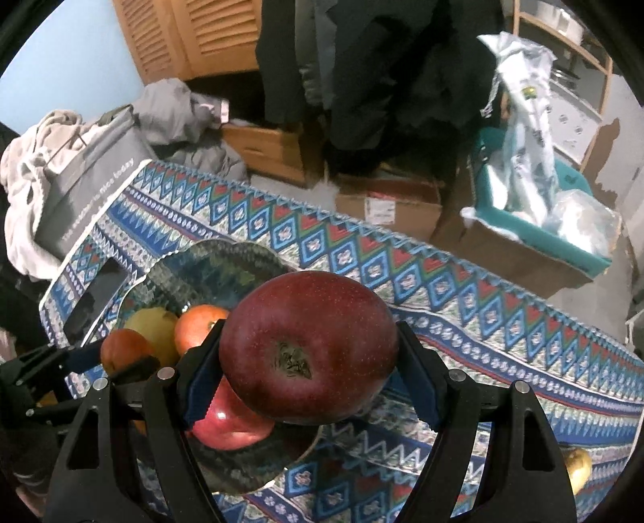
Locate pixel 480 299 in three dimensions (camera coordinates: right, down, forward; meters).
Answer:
(0.165, 0.038, 0.200)

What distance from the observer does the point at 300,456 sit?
127mm

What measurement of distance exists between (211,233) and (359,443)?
28.5cm

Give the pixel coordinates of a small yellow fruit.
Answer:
[578,466]

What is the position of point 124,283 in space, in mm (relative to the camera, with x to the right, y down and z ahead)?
(-269, 33, 283)

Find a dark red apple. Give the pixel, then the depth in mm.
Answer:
(310,345), 79 mm

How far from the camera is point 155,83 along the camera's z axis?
0.520m

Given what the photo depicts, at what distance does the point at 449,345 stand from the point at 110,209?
55.2cm

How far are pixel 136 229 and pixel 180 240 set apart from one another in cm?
11.2

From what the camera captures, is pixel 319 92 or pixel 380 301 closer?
pixel 380 301

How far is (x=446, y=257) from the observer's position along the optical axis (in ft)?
0.735

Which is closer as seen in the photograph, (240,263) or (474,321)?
(474,321)

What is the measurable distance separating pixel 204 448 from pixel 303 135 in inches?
28.44

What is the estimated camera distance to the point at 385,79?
32.0cm

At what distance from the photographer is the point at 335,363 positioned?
0.078 m

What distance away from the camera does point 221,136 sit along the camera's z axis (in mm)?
775

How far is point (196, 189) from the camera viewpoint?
331mm

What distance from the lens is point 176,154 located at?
0.645 m

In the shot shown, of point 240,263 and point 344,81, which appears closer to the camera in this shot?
point 240,263
